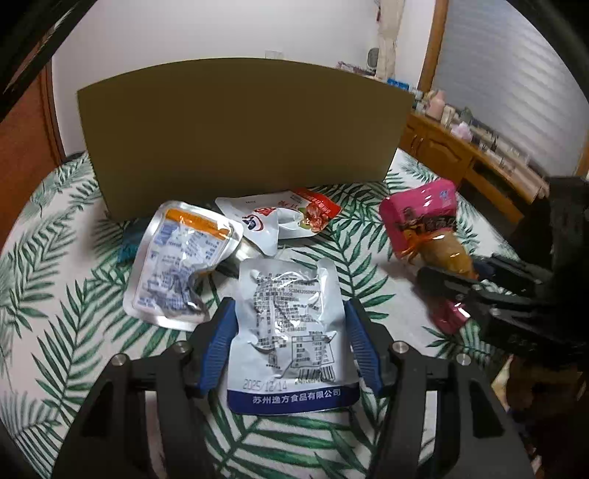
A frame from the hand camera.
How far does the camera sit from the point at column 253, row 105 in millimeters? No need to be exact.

138

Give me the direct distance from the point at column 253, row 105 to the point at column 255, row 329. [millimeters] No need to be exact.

146

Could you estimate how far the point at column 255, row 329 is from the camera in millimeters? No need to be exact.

106

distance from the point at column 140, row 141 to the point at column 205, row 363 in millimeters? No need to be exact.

147

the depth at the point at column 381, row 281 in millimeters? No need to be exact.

158

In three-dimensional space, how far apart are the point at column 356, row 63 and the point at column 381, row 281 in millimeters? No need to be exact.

2511

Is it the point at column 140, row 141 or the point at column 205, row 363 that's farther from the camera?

point at column 140, row 141

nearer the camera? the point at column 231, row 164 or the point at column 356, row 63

point at column 231, row 164

